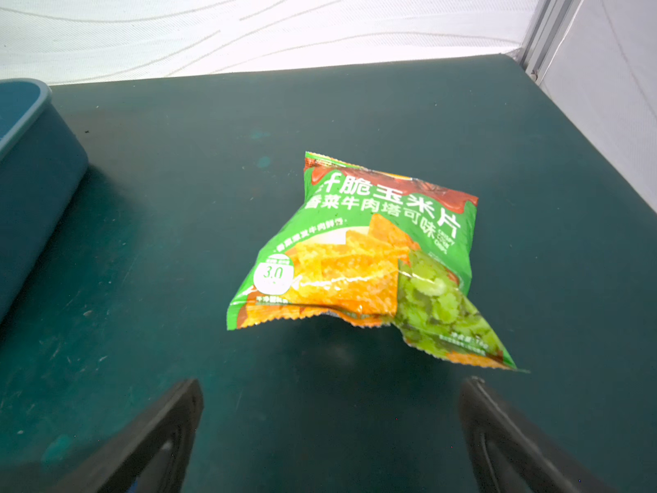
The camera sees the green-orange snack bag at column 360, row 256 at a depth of 13 cm.
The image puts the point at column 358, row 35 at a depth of 34 cm.
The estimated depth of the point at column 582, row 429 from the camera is 14 cm.
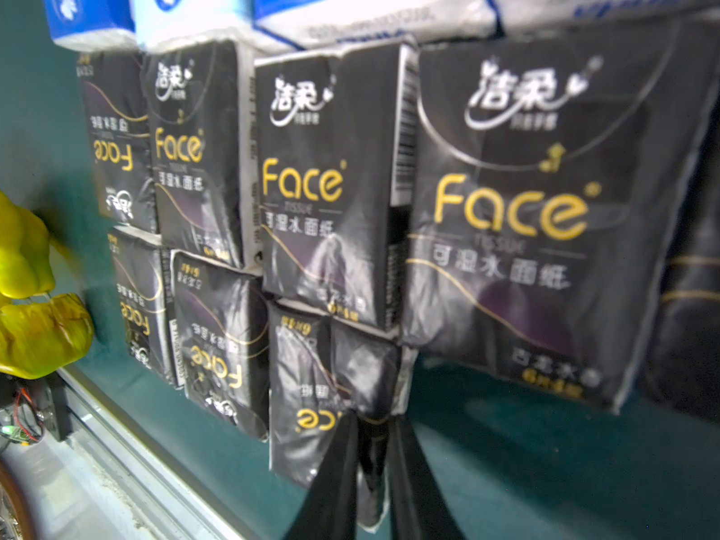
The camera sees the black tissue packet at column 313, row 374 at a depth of 9 cm.
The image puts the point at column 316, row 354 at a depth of 9 cm.
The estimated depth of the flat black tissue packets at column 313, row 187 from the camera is 8 cm.
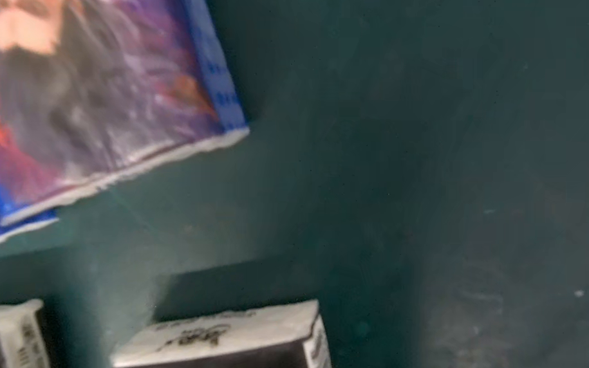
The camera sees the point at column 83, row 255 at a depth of 11 cm.
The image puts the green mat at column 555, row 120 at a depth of 10 cm.
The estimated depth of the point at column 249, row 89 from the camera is 10 cm.
